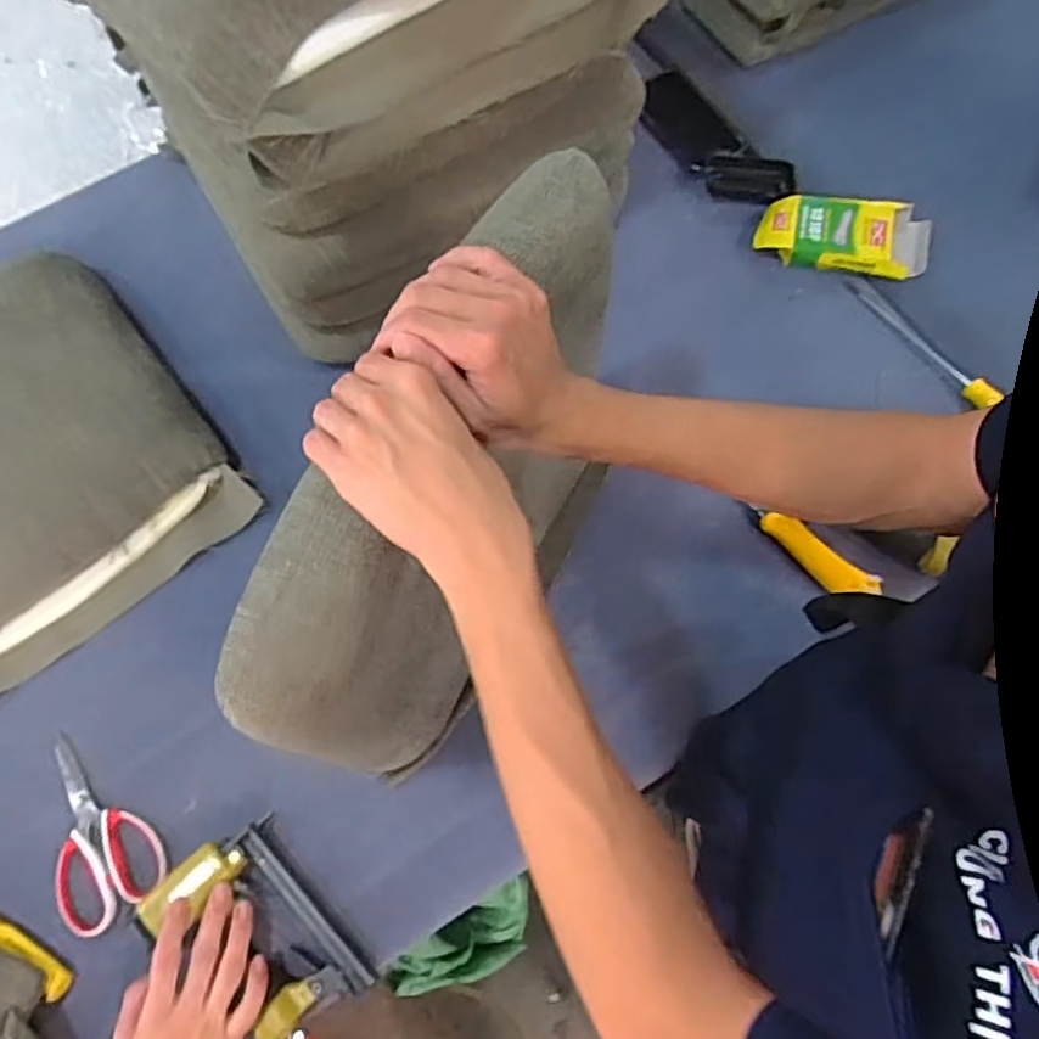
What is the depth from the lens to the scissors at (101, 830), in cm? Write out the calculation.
Opposite edges: (68, 738), (68, 930)
True span parallel to the image plane ≈ 18.1 cm
Span in pixels = 930 - 738 = 192 px
Focal length ≈ 790 px
Distance from the camera = focal length * true span / span in pixels = 790 * 18.1 / 192 = 74.5 cm
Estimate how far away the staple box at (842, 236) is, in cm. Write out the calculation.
Opposite edges: (759, 222), (929, 245)
True span parallel to the image plane ≈ 20.3 cm
Span in pixels = sqrt((929 - 759)^2 + (245 - 222)^2) = 172 px
Distance from the camera = focal length * true span / span in pixels = 790 * 20.3 / 172 = 93.2 cm
